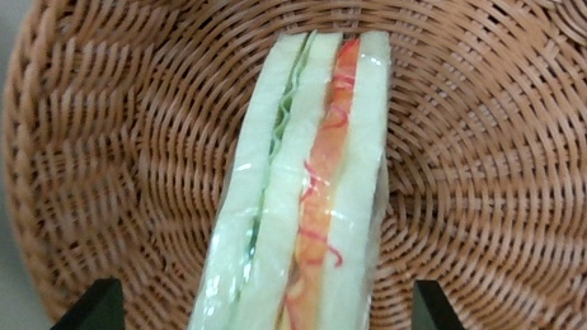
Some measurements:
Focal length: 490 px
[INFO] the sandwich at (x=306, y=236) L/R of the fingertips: Right
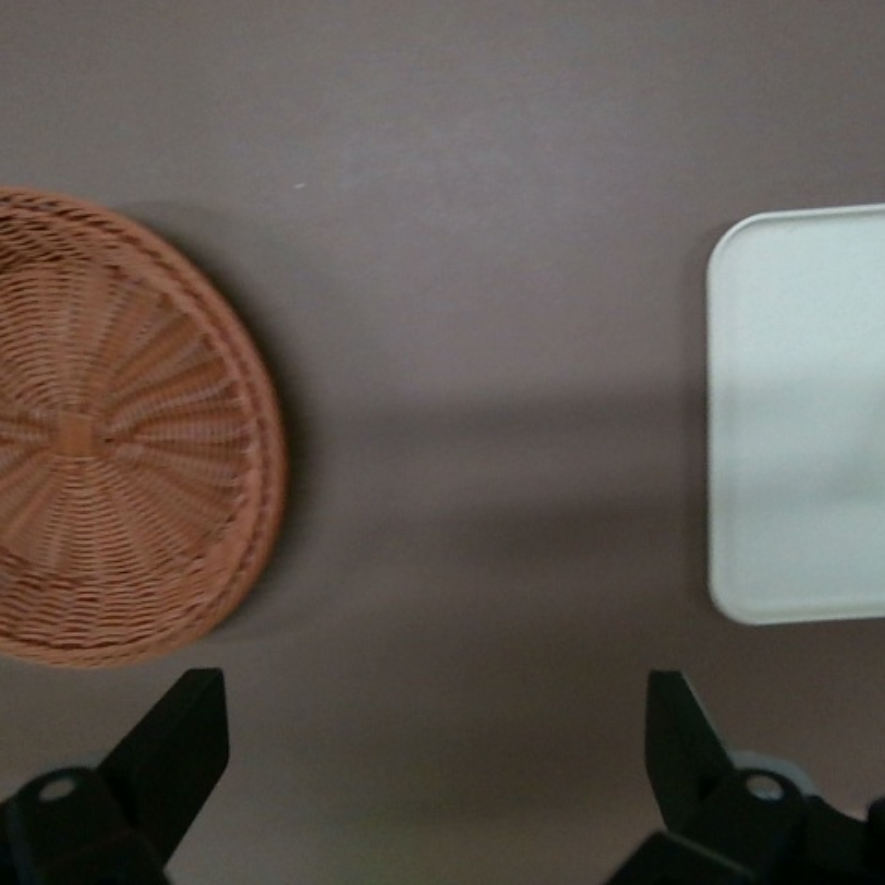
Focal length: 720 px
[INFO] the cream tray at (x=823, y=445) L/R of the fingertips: Right
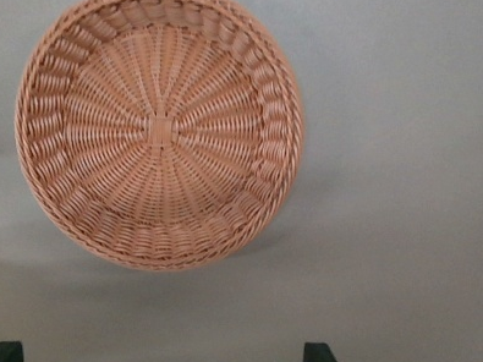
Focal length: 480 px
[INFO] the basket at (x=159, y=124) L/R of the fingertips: Left
